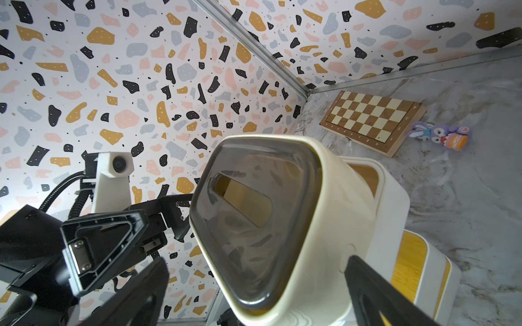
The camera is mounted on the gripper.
left or right from the fingertips to the small purple toy @ (440, 135):
right
the small purple toy @ (440, 135) ahead of fingertips along the gripper's axis:
0.27 m
